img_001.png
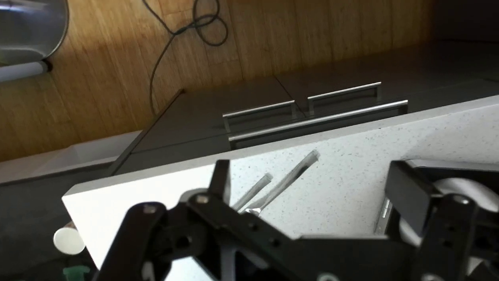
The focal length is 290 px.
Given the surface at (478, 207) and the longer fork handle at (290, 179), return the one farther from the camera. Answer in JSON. {"answer": "longer fork handle at (290, 179)"}
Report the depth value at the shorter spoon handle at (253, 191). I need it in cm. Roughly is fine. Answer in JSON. {"answer_cm": 49}
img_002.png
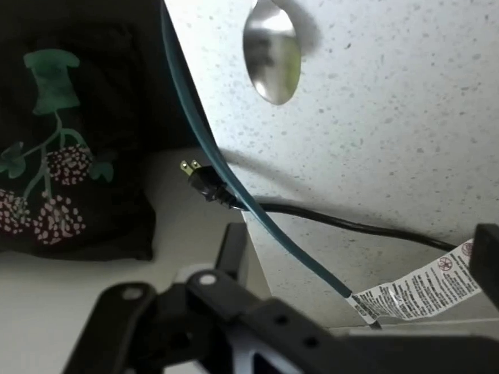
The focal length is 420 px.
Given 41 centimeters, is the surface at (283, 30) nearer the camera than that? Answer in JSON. {"answer": true}
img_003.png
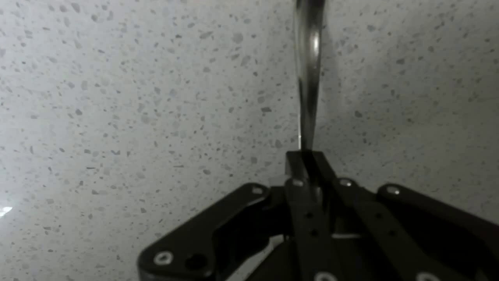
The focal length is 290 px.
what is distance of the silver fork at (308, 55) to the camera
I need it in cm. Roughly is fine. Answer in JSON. {"answer_cm": 15}
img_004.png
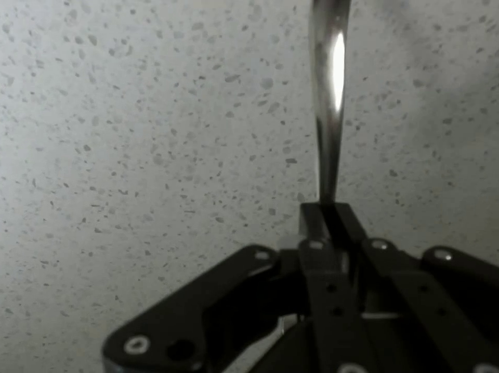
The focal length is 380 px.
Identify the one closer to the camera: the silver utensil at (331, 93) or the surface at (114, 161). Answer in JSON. {"answer": "silver utensil at (331, 93)"}
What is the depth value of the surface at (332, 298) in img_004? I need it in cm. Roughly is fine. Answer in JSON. {"answer_cm": 9}
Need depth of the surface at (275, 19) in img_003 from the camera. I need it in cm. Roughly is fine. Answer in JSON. {"answer_cm": 15}
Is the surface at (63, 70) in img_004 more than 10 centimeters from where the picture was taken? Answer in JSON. {"answer": true}
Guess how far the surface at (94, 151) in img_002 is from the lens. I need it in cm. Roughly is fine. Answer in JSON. {"answer_cm": 61}
